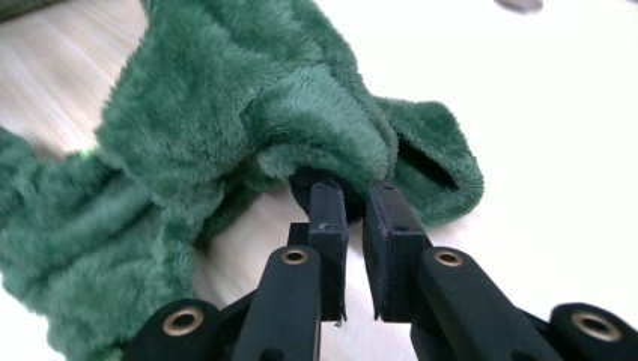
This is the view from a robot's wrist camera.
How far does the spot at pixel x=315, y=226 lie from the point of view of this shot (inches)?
3.0 inches.
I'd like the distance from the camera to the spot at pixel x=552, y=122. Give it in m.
0.235 meters.
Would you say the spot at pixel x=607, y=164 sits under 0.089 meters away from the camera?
No.
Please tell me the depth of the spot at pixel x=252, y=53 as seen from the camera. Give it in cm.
9.7 centimeters.
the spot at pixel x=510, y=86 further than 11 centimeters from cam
Yes.
